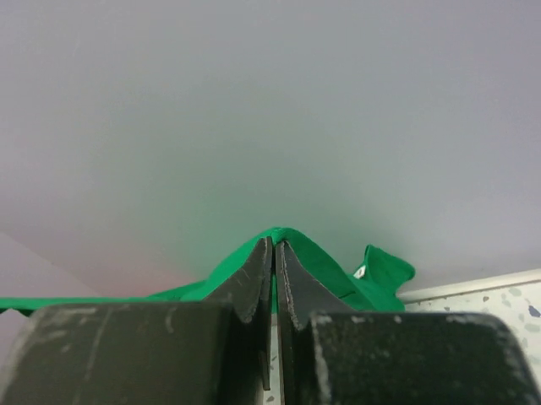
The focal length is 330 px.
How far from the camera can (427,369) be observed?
0.030m

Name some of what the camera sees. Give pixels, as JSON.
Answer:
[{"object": "green cloth", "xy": [385, 278]}]

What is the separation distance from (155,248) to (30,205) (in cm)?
26.2

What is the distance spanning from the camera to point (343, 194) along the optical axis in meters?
0.520

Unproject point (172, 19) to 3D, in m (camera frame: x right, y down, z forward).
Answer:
(-0.120, -0.217, 0.379)

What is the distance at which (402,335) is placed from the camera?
32mm

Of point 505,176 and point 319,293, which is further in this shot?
point 505,176

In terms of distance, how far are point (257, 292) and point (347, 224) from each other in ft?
1.628

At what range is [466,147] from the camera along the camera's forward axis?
430 millimetres

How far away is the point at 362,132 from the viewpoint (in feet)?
1.445

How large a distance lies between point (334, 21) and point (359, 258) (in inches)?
16.25

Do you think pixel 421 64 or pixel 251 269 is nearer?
pixel 251 269

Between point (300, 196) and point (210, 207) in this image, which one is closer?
point (300, 196)

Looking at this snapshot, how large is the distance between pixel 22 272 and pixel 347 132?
832 millimetres

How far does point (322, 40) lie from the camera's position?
14.54 inches

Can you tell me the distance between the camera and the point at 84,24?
396mm

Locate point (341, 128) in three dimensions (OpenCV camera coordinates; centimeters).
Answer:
(8.6, -10.5, 44.1)

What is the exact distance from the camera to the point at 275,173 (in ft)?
1.681
